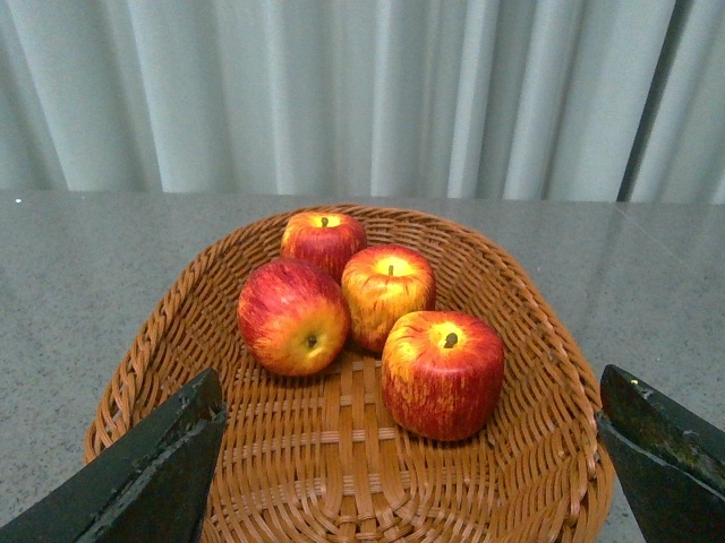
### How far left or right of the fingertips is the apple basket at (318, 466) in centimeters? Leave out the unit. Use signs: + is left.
+3.2

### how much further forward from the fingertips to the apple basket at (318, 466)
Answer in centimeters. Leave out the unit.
8.4

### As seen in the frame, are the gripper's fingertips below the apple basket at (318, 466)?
no

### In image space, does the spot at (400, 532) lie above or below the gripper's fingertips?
below

